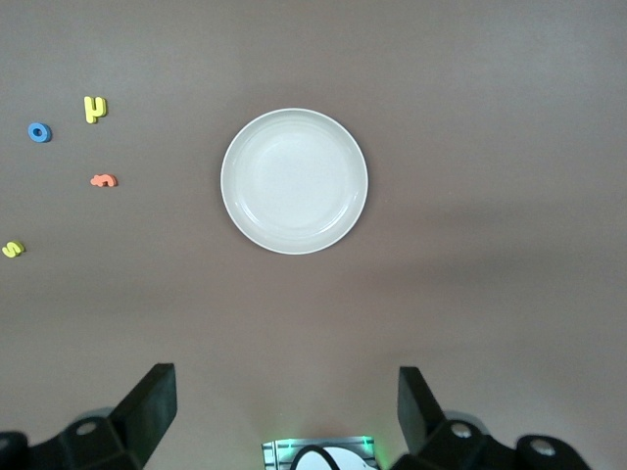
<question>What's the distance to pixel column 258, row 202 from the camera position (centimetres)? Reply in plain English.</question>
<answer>In this image, the depth of pixel column 258, row 202 is roughly 53.7 cm.</answer>
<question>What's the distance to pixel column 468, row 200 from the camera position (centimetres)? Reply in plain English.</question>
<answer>In this image, the depth of pixel column 468, row 200 is roughly 54.5 cm.</answer>
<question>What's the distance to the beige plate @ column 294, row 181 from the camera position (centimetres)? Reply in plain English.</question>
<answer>In this image, the depth of the beige plate @ column 294, row 181 is roughly 53.1 cm.</answer>
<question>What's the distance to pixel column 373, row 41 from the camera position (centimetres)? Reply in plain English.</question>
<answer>In this image, the depth of pixel column 373, row 41 is roughly 48.6 cm.</answer>
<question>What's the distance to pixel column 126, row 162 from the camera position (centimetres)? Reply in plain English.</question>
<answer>In this image, the depth of pixel column 126, row 162 is roughly 52.5 cm.</answer>
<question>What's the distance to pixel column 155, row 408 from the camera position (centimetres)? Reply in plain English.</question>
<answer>In this image, the depth of pixel column 155, row 408 is roughly 13.0 cm.</answer>
